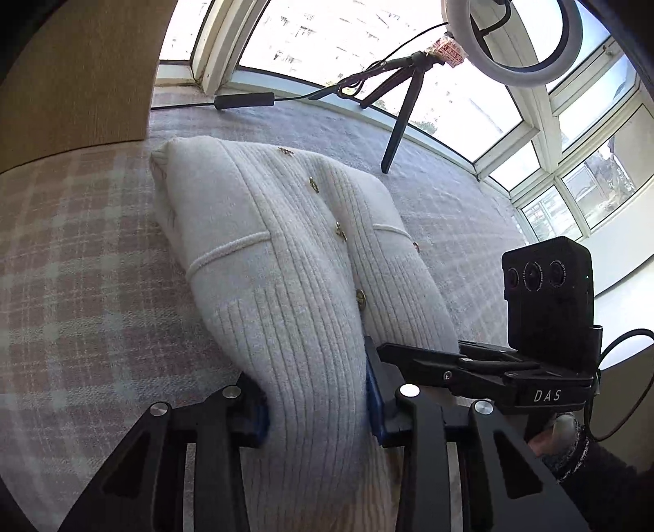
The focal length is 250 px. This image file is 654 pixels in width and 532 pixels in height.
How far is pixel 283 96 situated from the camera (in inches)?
13.37

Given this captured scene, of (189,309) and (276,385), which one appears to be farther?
(189,309)

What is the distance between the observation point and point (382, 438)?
0.209ft

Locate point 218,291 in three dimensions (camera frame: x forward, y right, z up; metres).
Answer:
(0.083, -0.038, -0.006)

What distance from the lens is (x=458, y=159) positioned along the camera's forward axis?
2.044 ft

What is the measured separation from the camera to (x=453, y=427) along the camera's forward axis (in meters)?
0.060

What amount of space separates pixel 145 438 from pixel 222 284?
0.060 m

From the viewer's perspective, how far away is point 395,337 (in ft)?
0.381

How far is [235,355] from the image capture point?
78mm

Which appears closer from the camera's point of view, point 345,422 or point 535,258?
point 345,422

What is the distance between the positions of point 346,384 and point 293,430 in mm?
25

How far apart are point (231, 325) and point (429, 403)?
71 mm

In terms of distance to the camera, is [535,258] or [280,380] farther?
[535,258]

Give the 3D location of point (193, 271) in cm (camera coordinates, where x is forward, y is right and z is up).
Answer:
(8.7, -5.0, 0.1)

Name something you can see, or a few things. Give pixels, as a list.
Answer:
- buttoned cardigan [261, 229]
- tripod [407, 104]
- pink plaid blanket [74, 262]

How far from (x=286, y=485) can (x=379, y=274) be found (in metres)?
0.104

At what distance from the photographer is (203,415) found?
0.201 ft

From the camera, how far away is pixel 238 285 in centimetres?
8.5
